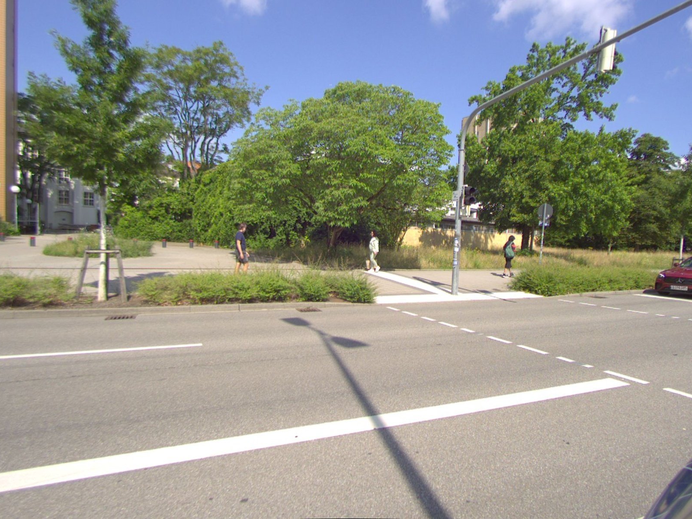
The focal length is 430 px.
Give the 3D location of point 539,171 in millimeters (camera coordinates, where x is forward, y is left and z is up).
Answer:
(27408, -12456, 5469)

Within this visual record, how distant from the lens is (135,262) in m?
16.8

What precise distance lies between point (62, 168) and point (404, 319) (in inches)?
297

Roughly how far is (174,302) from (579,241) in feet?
151

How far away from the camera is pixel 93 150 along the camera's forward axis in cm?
846

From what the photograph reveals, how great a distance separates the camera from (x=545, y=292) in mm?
13784

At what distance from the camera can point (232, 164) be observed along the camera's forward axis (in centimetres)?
2029

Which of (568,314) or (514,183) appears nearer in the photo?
(568,314)

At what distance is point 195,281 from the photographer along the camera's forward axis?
9.68 meters

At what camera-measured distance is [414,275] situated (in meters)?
16.6

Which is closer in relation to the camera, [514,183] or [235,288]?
[235,288]

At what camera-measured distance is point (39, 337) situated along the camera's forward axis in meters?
6.43

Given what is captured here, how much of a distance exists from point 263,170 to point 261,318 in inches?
489

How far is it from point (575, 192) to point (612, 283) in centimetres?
1009

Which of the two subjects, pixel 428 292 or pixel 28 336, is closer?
pixel 28 336

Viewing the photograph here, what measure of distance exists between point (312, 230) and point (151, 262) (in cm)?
1179

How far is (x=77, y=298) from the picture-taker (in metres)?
8.85

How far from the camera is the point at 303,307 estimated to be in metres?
9.98

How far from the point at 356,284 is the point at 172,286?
4.26 meters

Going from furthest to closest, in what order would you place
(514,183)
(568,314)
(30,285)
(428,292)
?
(514,183)
(428,292)
(568,314)
(30,285)

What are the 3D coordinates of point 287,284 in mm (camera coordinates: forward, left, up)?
(10243, 1385, -566)

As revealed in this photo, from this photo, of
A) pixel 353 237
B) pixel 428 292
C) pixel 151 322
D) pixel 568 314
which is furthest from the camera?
pixel 353 237

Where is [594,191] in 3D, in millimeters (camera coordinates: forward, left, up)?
(23444, -13751, 3593)
